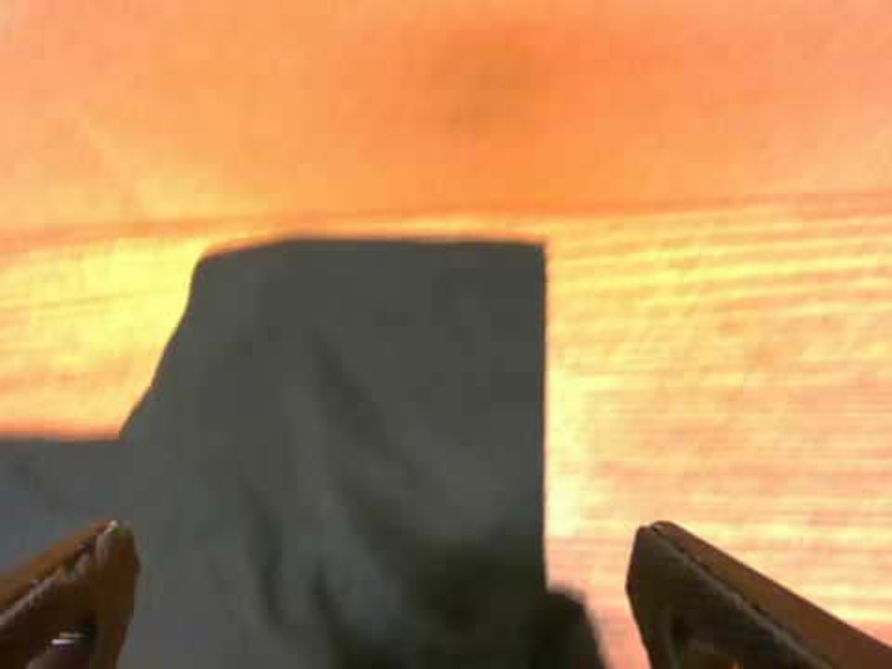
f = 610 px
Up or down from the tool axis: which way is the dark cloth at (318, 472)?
down
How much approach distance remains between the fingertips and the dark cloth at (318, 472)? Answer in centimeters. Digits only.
12.3
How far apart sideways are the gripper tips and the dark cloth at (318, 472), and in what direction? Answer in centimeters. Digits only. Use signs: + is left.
2.5
